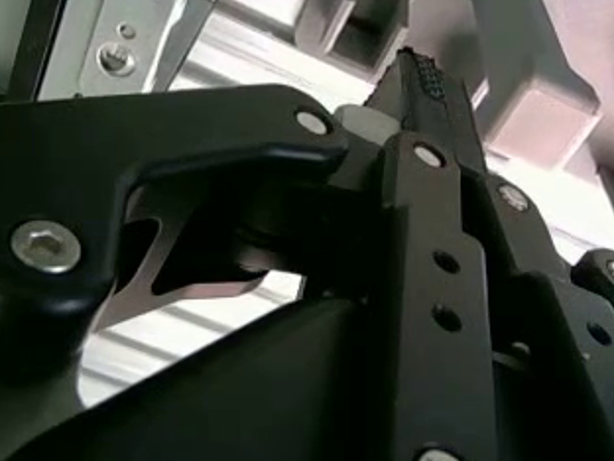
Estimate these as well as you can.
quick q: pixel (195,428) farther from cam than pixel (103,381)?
nope
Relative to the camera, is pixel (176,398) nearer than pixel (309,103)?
yep
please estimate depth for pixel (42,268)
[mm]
76mm
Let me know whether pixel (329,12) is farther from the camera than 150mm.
yep
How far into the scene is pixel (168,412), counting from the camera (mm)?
72mm
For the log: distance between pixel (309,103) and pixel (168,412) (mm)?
62mm
